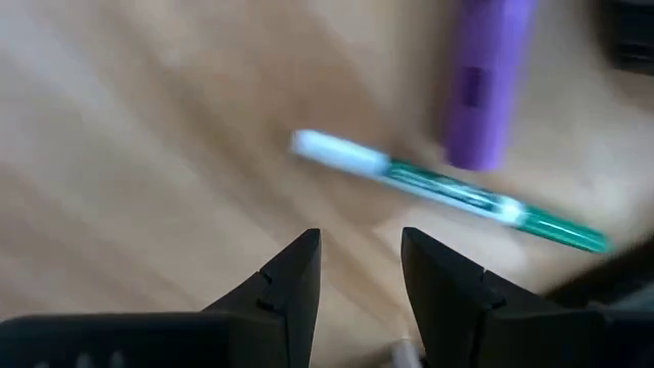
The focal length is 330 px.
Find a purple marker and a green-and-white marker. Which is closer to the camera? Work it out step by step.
Purple marker: pixel (485, 83), depth ≈ 9.9 cm
Green-and-white marker: pixel (449, 192), depth ≈ 12.5 cm
Comparison: 9.9 < 12.5
Closer to the camera: purple marker
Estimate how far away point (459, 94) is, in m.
0.104
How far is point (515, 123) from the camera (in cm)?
12.1
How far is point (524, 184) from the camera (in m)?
0.135
